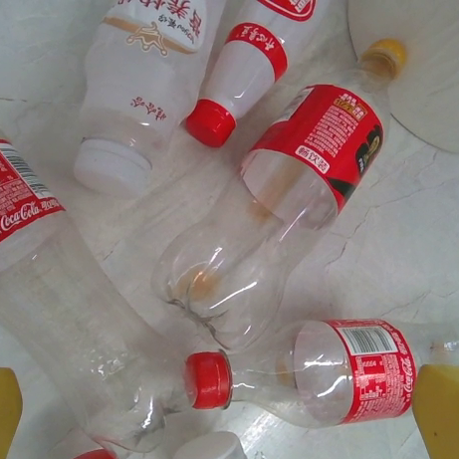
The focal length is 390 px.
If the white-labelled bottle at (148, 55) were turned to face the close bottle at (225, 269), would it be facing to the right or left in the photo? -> right
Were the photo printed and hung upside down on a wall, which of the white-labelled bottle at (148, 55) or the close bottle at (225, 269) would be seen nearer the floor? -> the white-labelled bottle
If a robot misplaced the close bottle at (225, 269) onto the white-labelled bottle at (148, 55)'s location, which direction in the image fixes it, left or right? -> right
